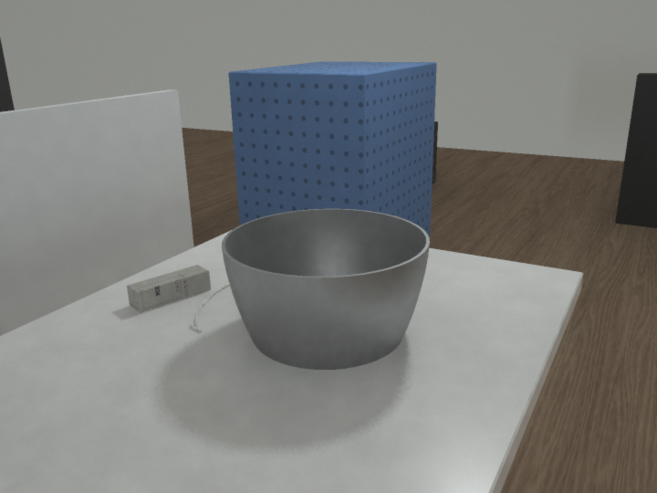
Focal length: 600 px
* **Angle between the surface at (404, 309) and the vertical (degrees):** 14°
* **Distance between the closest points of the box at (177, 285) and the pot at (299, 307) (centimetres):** 10.0 centimetres
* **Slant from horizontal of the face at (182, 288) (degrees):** 90°
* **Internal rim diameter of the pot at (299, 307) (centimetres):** 22.5 centimetres
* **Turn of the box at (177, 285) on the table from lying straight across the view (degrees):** 41°
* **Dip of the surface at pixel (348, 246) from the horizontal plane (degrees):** 78°
